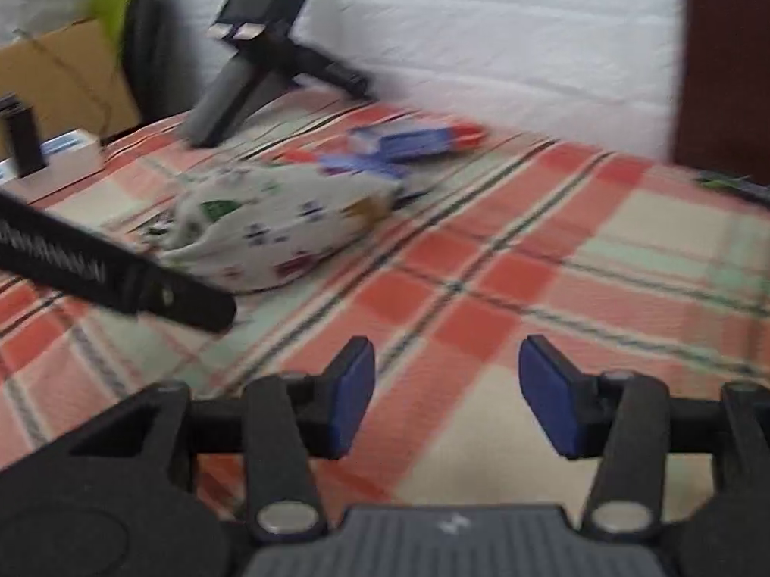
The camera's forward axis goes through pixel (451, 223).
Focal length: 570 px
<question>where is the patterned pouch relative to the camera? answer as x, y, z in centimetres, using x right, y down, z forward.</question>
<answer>-8.6, -0.2, 27.7</answer>
